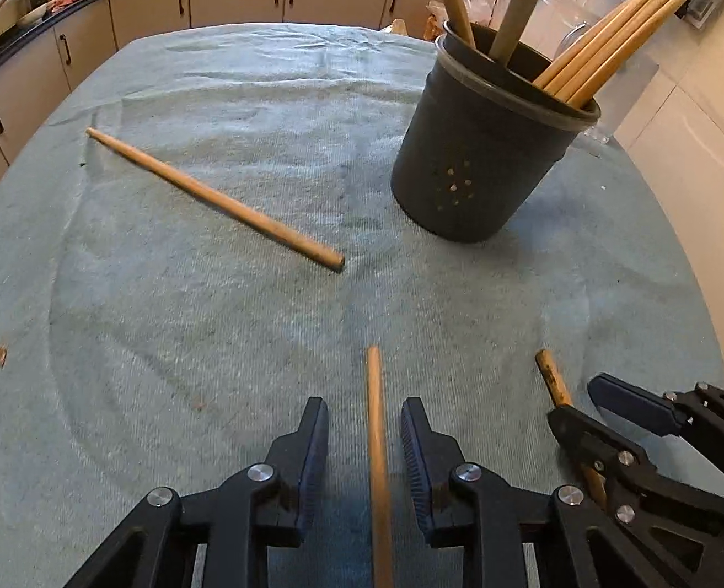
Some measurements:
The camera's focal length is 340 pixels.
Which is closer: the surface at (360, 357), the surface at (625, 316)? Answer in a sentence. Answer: That's the surface at (360, 357).
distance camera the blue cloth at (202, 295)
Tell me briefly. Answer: Around 141 mm.
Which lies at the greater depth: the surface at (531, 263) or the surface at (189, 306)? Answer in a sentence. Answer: The more distant is the surface at (531, 263).
